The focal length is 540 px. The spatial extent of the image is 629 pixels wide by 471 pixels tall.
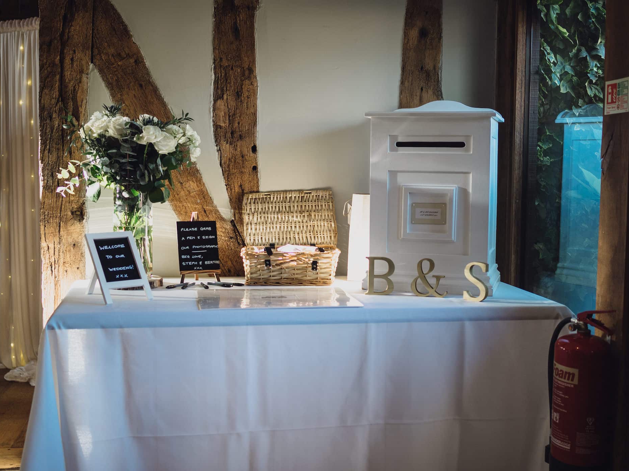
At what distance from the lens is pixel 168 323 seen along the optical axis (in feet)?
5.36

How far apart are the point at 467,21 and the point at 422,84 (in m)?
0.34

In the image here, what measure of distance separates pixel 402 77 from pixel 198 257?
1.19m

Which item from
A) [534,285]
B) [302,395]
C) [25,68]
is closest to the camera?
[302,395]

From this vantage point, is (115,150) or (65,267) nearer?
(115,150)

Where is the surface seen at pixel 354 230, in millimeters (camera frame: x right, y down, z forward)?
(169, -19, 2277)

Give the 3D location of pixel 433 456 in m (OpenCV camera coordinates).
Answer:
(0.39, 0.72, 1.77)

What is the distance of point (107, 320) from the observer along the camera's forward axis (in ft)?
5.30

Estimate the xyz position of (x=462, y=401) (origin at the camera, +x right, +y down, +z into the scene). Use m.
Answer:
(0.48, 0.54, 1.78)

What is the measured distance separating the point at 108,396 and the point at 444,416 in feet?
3.46

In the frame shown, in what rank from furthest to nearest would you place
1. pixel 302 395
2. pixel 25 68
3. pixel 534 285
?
1. pixel 25 68
2. pixel 534 285
3. pixel 302 395

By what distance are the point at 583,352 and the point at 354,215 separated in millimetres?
1037

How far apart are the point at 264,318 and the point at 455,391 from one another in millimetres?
666

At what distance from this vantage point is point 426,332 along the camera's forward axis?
175cm

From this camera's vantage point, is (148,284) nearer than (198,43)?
Yes

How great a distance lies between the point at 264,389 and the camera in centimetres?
169

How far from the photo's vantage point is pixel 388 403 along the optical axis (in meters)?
1.75

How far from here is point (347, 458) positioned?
5.74 ft

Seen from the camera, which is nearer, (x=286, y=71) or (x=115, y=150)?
(x=115, y=150)

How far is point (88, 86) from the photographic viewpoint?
2289mm

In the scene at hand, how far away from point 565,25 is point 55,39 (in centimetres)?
202

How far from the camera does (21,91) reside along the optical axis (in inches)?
116

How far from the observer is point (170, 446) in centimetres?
166
